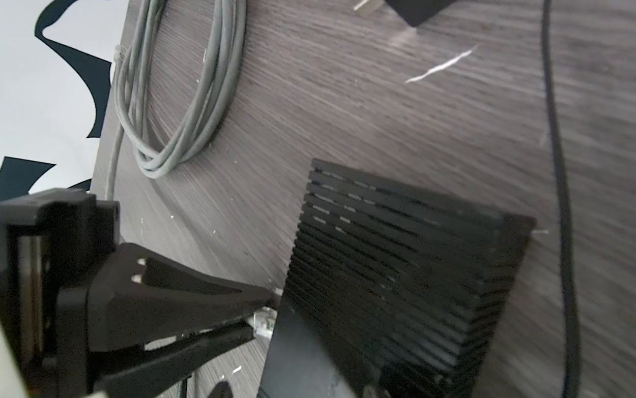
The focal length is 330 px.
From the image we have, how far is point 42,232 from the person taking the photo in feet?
0.351

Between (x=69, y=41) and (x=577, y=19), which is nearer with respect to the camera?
(x=577, y=19)

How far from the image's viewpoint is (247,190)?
0.633 feet

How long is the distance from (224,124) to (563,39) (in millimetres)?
178

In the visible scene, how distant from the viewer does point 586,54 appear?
9.5 centimetres

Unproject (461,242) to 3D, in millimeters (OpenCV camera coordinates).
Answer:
(36, 11, 86)

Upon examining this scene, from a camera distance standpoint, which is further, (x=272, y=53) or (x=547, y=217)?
(x=272, y=53)

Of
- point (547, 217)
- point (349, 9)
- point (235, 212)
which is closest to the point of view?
point (547, 217)

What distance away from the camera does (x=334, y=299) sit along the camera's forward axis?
0.109m

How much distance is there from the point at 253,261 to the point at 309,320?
0.248 feet

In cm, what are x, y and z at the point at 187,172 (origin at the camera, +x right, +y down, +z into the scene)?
(-10.1, -1.8, 24.9)

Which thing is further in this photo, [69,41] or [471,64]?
[69,41]

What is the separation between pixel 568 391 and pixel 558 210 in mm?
44

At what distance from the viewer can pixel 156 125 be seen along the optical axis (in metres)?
0.301

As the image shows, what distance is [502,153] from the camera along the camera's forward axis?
0.345ft

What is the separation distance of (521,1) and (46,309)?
0.181m

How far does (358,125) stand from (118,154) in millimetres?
346

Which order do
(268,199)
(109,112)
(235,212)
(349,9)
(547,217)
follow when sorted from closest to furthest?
1. (547,217)
2. (349,9)
3. (268,199)
4. (235,212)
5. (109,112)

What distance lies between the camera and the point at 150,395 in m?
0.122

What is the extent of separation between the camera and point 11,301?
0.099 meters

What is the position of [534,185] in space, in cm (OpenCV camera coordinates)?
(6.2, -0.3, 9.9)

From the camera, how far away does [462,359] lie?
0.287ft

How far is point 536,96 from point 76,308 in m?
0.158
